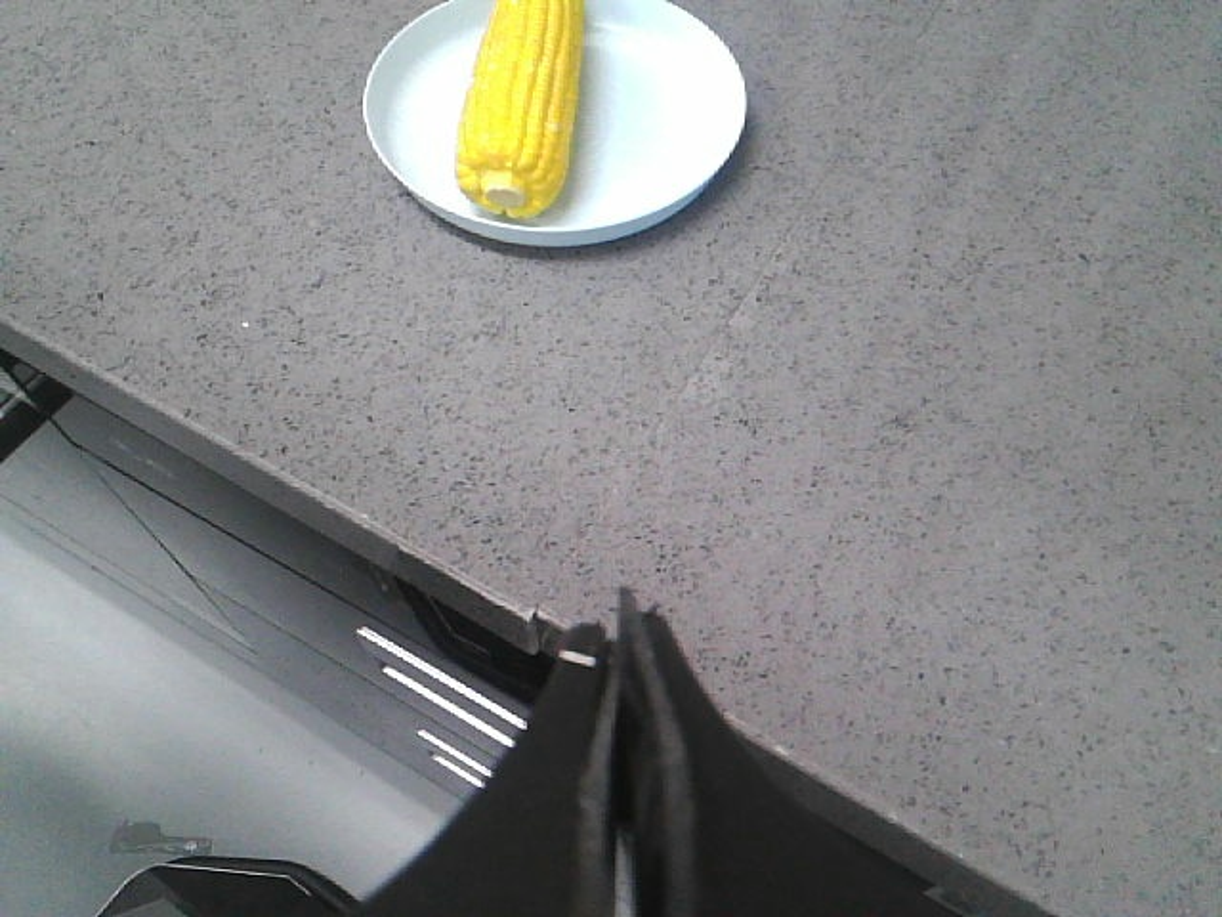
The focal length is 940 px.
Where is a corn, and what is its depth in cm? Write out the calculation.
Pixel: (522, 100)
Edges: (465, 99), (577, 113)
Size in the image = sqrt((577 - 465)^2 + (113 - 99)^2) = 113 px
True size ≈ 5.1 cm
Depth = focal length * true size / size in the image = 940 * 5.1 / 113 = 42.4 cm
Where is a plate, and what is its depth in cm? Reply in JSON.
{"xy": [659, 107], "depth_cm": 48.0}
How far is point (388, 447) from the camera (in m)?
0.372
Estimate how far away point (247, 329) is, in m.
0.402
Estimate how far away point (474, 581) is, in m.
0.342
